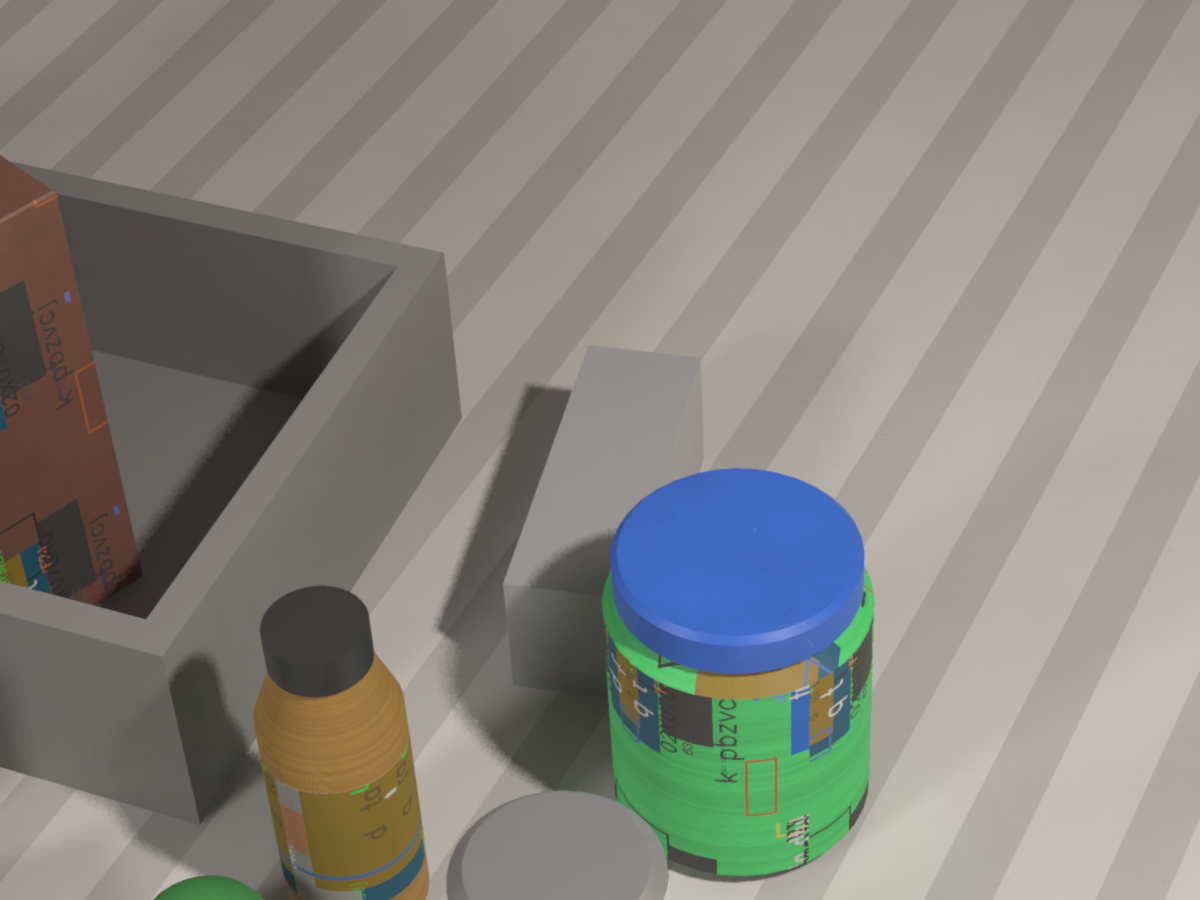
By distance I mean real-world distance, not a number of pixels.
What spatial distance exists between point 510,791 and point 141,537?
0.572ft

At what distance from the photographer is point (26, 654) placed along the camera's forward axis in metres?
0.805

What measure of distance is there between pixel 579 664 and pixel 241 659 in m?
0.106

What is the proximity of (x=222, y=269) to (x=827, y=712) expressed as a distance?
30.2 cm

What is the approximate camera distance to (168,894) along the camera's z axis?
759 millimetres

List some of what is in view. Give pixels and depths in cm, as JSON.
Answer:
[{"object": "block", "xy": [583, 505], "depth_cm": 86.1}, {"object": "bottle", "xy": [337, 754], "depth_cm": 74.1}]

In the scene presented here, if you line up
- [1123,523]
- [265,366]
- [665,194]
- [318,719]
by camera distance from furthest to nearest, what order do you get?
[665,194]
[265,366]
[1123,523]
[318,719]

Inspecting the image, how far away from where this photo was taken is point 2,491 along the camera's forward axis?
84.2 centimetres

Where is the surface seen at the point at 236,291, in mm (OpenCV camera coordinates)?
(-128, -56, 949)

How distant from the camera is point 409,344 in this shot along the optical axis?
90.5 cm

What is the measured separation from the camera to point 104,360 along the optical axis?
99.5 cm

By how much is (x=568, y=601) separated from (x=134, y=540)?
0.520ft

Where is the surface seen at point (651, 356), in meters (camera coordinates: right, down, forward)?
(0.017, -0.032, 0.914)

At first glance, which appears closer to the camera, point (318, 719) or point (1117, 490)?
point (318, 719)

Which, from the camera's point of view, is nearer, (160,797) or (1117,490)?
(160,797)

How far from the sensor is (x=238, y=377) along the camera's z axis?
0.979 meters

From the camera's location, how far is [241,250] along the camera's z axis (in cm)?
93.5

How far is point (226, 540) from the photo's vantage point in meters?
0.815
